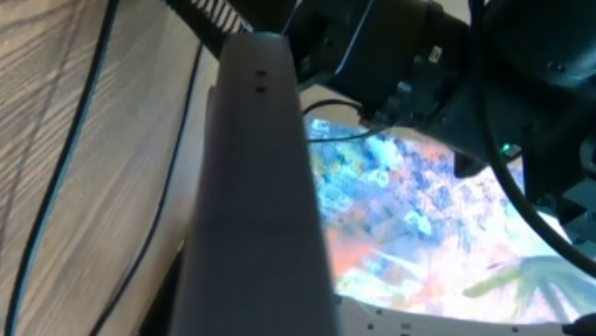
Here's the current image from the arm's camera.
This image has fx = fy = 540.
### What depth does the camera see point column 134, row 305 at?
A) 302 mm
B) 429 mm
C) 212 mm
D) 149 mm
B

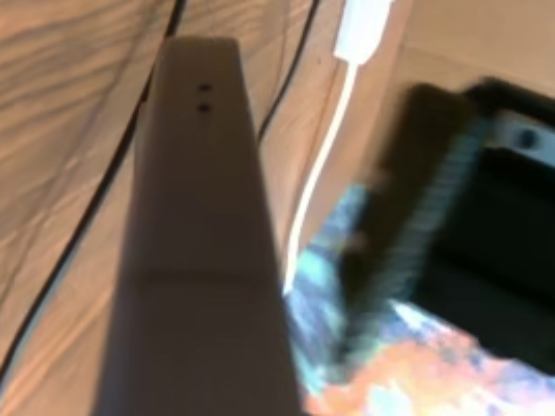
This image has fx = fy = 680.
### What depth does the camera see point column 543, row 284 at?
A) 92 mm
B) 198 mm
B

